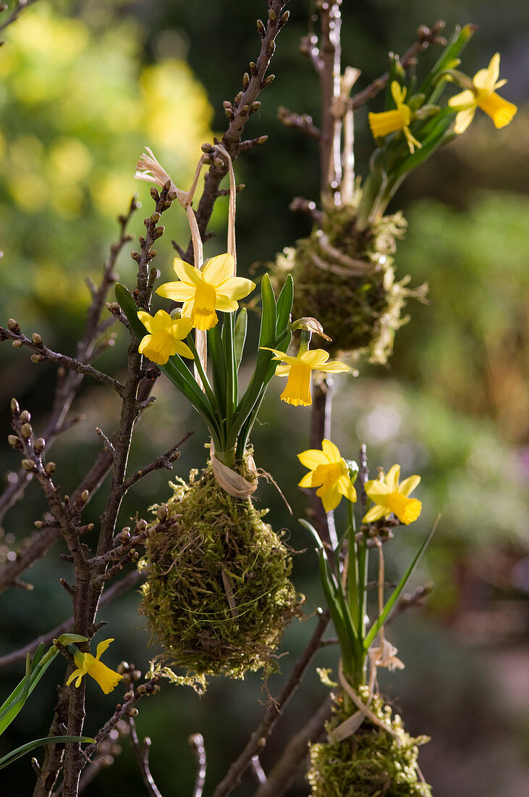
From the camera's viewpoint, the closer of the twig located at (405, 61) and the surface at (205, 615) is the surface at (205, 615).
Relative to the camera, the hanging moss ball located at (216, 585) sits at a depth of 59.0 centimetres.
Measured from the camera, the twine wrapping located at (234, 477) is 58.3 centimetres away.
